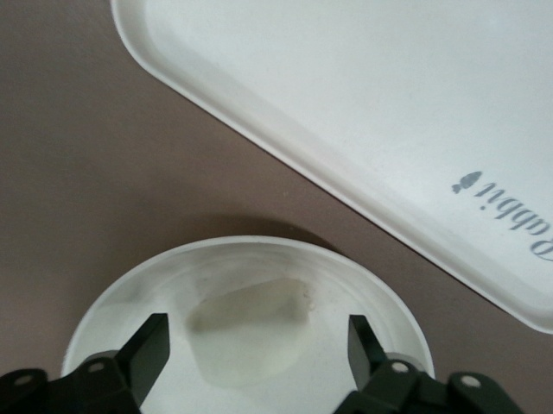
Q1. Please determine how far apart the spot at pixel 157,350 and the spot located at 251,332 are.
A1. 0.059 metres

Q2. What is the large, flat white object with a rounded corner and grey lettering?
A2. A white tray

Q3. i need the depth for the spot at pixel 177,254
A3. 0.164 metres

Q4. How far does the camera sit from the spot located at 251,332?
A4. 0.186 metres

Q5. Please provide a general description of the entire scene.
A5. A white tray with grey lettering and a round white dish rest on a plain brown surface. Two black gripper fingers extend over the dish from the lower edge of the view. A pale, indistinct patch is visible inside the dish.

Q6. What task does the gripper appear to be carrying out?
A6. Apparently reaching toward the round white dish

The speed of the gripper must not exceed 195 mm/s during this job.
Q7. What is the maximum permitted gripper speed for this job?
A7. 195 mm/s

